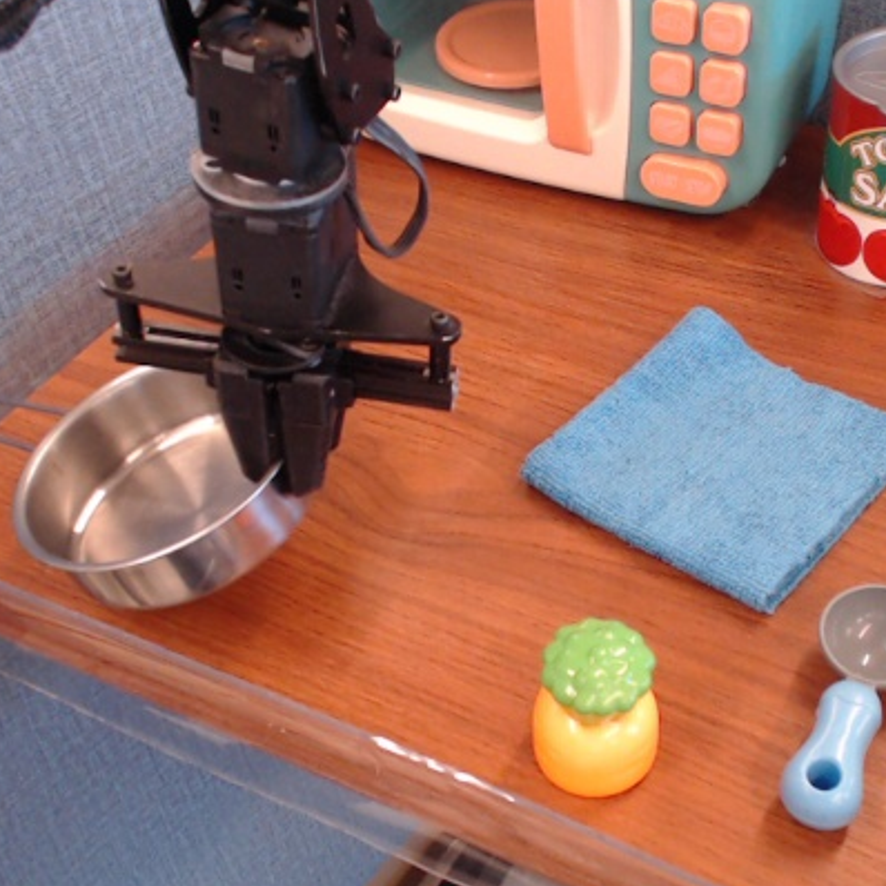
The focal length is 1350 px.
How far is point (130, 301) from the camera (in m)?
0.392
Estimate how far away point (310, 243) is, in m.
0.361
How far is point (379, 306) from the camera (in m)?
0.392
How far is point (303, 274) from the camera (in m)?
0.368
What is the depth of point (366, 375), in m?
0.398
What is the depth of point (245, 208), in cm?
34.5
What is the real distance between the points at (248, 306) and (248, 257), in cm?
1.7
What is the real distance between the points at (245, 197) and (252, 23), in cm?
4.3
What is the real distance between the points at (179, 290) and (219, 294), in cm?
1.1
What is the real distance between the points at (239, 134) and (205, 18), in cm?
3.1
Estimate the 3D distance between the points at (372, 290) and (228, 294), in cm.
4.3
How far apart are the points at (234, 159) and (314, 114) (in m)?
0.024
